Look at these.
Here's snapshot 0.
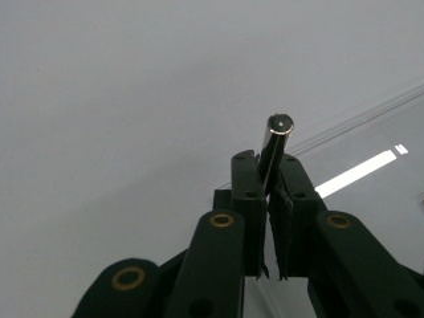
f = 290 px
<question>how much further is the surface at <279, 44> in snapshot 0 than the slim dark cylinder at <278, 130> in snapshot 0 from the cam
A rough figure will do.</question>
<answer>About 4 in further away.</answer>
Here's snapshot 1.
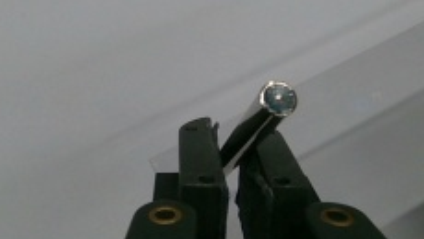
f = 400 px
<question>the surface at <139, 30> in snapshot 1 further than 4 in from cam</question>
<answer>Yes.</answer>
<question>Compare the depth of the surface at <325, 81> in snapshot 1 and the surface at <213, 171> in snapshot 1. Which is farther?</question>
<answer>The surface at <325, 81> in snapshot 1 is further.</answer>
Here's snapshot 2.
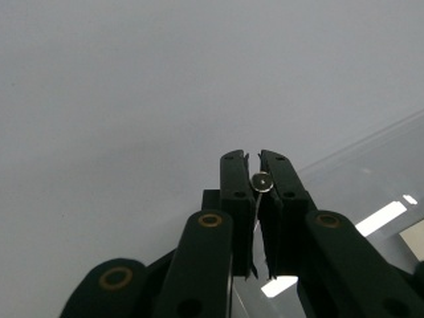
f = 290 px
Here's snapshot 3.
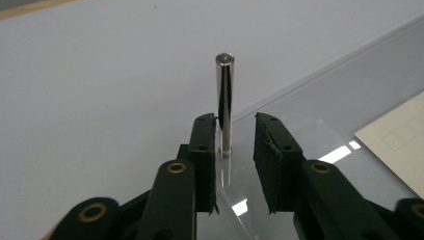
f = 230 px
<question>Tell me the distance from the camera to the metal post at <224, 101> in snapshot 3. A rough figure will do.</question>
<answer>It's about 3 in away.</answer>
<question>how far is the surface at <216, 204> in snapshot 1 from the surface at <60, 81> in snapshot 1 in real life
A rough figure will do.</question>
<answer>It's about 6 in.</answer>
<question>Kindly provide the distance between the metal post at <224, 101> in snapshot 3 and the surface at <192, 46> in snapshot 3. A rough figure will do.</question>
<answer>My estimate is 5 in.</answer>
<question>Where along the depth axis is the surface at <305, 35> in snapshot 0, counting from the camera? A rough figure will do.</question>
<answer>7 in, roughly.</answer>
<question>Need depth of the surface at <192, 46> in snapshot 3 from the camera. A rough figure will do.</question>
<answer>I'd estimate 7 in.</answer>
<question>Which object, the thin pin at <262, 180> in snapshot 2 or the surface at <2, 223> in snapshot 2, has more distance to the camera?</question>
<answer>The surface at <2, 223> in snapshot 2 sits farther back.</answer>
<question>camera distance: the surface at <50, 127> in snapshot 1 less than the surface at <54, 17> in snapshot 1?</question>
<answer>Yes.</answer>
